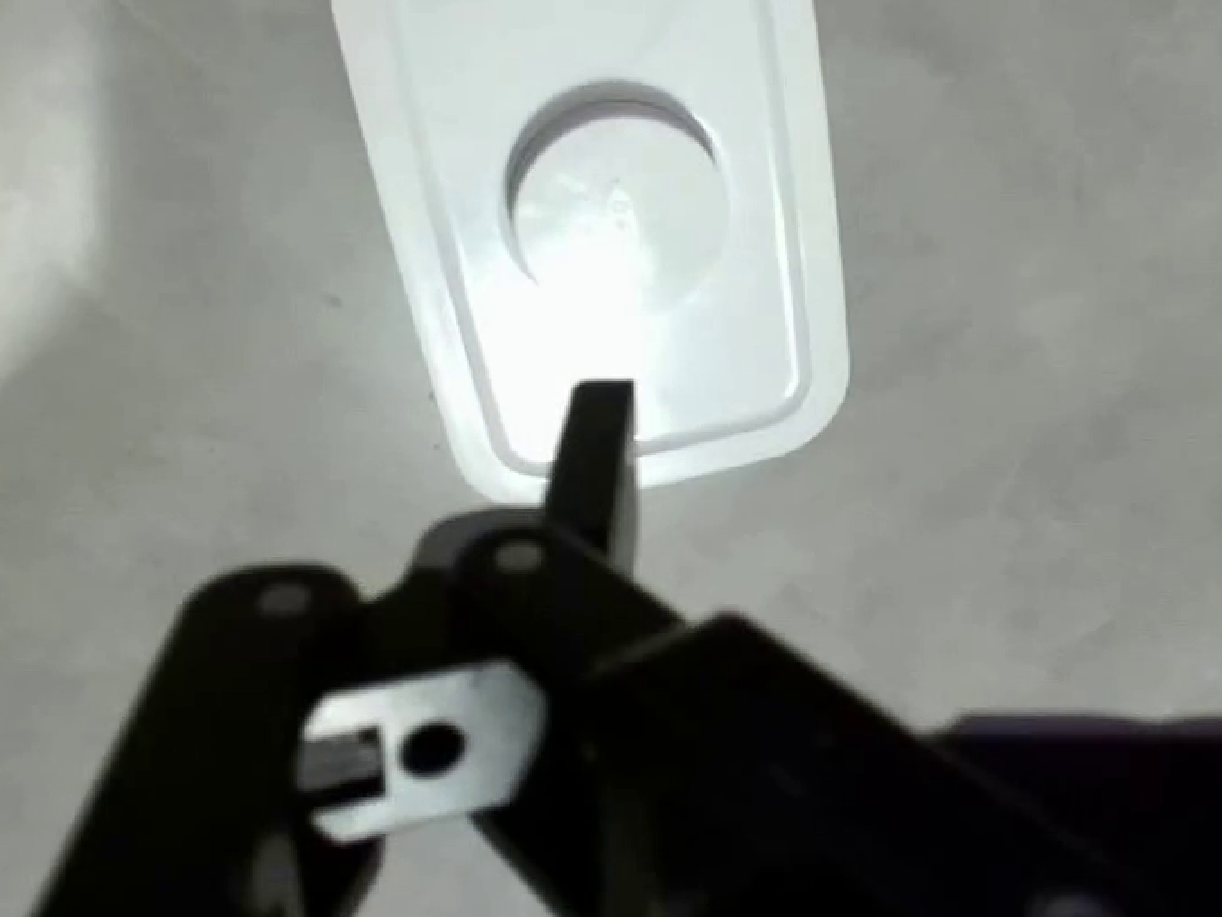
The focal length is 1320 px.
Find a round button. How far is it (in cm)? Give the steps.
Position in the image: (617, 186)
Edge pixels: (511, 208), (725, 199)
Size in pixels = sqrt((725 - 511)**2 + (208 - 199)**2) = 214 px
Real size ~ 4.8 cm
Depth = focal length * real size / size in pixels = 1320 * 4.8 / 214 = 29.6 cm
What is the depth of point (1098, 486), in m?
0.417
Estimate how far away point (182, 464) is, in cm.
35.2
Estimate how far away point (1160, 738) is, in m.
0.096
